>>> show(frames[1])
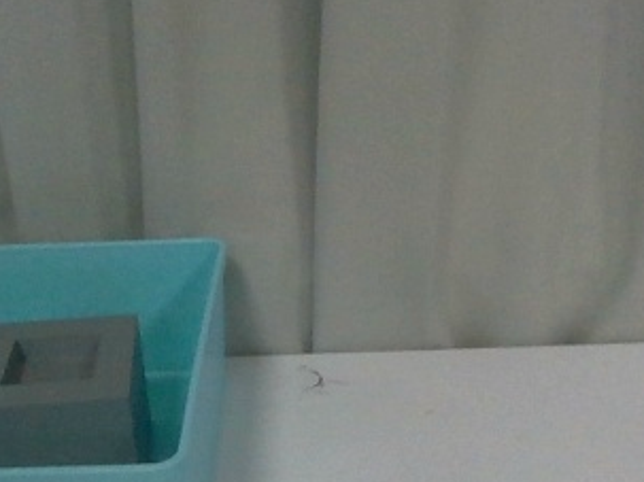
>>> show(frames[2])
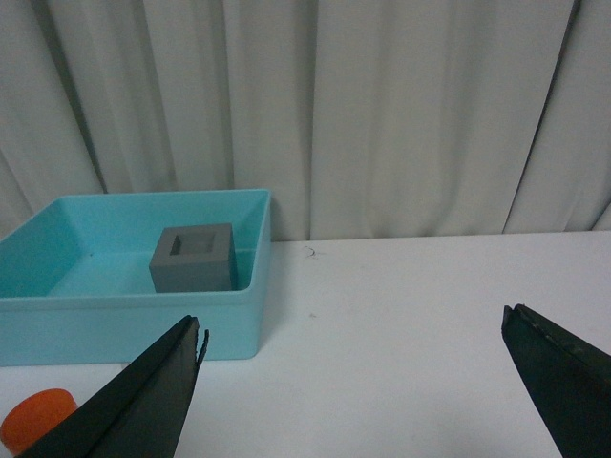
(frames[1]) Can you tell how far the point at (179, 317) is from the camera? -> 22.6 inches
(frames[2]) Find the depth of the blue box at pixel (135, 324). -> 14.9 inches
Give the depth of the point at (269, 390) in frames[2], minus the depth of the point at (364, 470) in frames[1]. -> -4.5 inches
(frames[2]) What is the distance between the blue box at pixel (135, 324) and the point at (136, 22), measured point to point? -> 14.0 inches
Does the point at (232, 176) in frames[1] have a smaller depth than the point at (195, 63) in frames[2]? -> no
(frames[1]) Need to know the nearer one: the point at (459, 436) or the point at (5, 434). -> the point at (5, 434)
